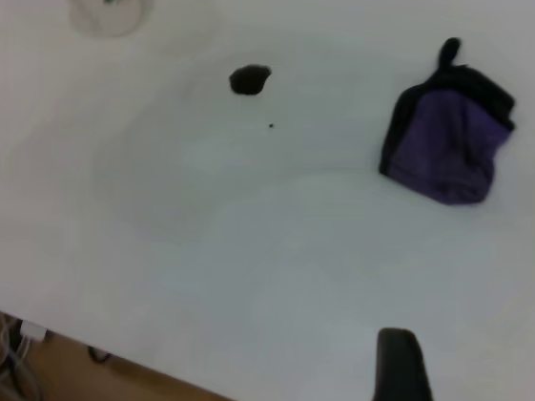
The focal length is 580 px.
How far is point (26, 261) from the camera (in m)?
0.512
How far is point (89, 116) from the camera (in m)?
0.565
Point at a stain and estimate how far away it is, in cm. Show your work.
Location: (247, 81)
Edge pixels: (230, 80), (266, 80)
Span in pixels = 266 - 230 = 36 px
Physical span ≈ 3.6 cm
Depth = focal length · physical span / span in pixels = 580 · 3.6 / 36 = 58.0 cm
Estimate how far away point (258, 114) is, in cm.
55.4
